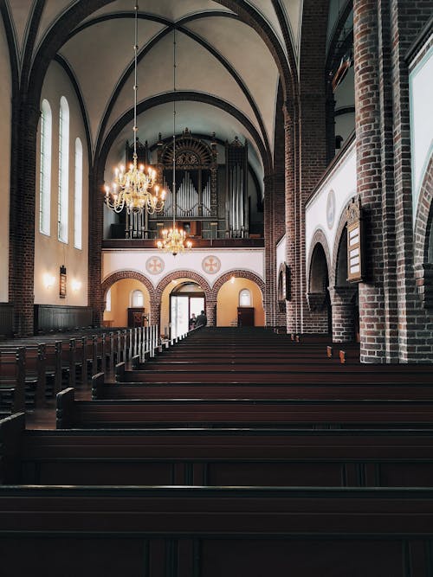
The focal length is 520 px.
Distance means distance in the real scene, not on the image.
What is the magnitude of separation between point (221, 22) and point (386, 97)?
13.5m

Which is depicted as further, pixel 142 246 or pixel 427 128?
pixel 142 246

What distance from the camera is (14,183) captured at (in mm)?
14680

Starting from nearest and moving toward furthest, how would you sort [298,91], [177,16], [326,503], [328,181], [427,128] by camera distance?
[326,503] < [427,128] < [328,181] < [298,91] < [177,16]

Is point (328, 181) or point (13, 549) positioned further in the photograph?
point (328, 181)

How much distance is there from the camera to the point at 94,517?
64.9 inches

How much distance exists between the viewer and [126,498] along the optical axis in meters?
1.67

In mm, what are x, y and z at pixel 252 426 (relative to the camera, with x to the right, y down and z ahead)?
(227, 874, 3275)

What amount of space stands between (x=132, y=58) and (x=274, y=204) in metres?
7.82

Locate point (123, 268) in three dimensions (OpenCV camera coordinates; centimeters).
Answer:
(-426, -91, 2377)

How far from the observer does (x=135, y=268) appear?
23.9 m

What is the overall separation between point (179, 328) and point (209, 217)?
6.93m

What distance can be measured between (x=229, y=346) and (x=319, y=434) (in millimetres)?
6704

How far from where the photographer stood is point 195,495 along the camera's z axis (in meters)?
1.67

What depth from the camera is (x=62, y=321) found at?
18.9 metres

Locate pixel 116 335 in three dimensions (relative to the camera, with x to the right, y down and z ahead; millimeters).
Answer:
(-2652, 1240, 13766)

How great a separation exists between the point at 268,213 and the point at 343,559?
21.1m

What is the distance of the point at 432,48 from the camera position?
18.6 ft

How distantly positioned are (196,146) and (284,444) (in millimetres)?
24556

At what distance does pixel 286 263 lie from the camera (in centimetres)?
1450

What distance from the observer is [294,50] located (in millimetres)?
13523

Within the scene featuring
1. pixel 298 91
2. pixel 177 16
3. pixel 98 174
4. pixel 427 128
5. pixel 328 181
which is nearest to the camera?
pixel 427 128
